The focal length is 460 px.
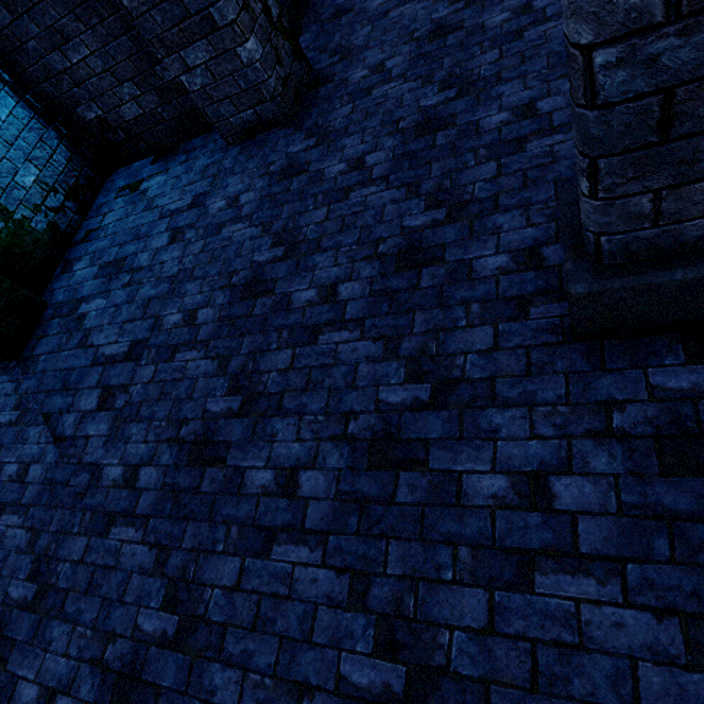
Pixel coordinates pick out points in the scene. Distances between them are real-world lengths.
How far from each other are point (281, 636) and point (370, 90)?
4.99m

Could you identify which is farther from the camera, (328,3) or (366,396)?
(328,3)

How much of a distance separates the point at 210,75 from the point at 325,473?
4497mm

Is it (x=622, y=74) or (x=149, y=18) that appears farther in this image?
(x=149, y=18)

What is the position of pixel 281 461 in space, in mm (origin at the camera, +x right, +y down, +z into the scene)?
(-469, 738, 3067)

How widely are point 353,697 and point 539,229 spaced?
292 centimetres

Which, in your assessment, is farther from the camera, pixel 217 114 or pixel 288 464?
pixel 217 114

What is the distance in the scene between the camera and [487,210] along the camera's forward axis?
3366 millimetres

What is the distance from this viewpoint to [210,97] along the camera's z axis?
17.4 feet

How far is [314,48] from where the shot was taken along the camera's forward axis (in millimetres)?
6117

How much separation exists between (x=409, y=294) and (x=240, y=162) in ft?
10.7

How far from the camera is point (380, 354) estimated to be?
314cm

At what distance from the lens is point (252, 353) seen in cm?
374

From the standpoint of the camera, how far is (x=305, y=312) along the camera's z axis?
369cm

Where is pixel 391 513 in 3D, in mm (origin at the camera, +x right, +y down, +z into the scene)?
(221, 909, 2547)

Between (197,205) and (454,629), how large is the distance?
16.6 feet

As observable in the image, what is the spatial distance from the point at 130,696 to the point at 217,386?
206 cm

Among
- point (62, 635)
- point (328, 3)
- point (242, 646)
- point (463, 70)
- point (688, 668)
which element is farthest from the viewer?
point (328, 3)

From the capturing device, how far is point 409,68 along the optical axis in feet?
15.8

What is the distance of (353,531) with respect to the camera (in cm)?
260

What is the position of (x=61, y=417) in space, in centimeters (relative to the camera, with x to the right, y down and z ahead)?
(-282, 64, 453)

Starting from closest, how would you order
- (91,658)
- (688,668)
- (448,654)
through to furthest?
1. (688,668)
2. (448,654)
3. (91,658)

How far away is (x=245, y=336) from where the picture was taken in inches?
153
